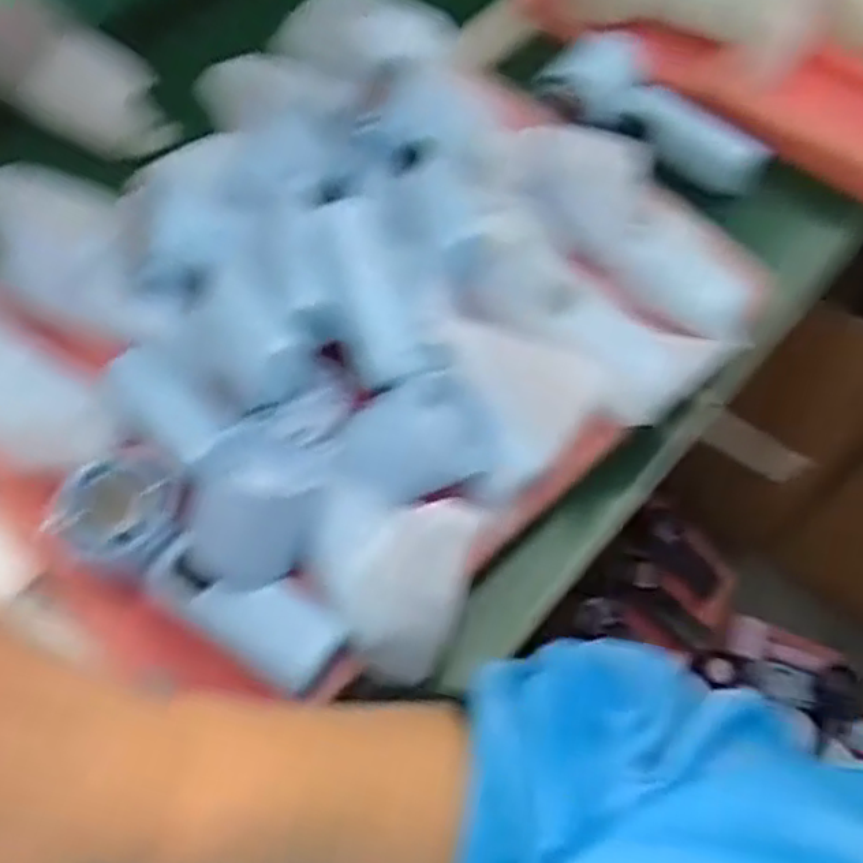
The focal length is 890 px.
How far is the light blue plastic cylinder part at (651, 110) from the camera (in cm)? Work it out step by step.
Opposite edges: (563, 49), (754, 185)
Actual span ~ 16.7 cm
Span in pixels = sqrt((754 - 563)**2 + (185 - 49)**2) = 234 px
Distance from the camera = focal length * actual span / span in pixels = 890 * 16.7 / 234 = 63.5 cm
